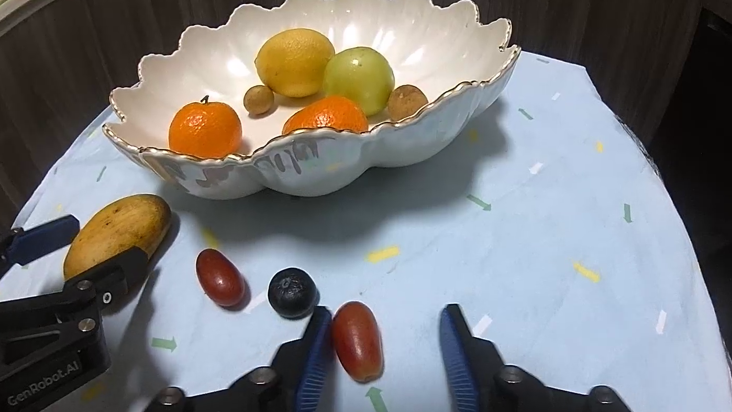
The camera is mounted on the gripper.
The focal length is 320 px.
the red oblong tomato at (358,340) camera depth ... 11.1 cm
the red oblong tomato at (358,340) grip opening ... 1.8 cm
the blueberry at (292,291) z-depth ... 12.6 cm
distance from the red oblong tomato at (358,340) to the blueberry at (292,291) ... 3.6 cm
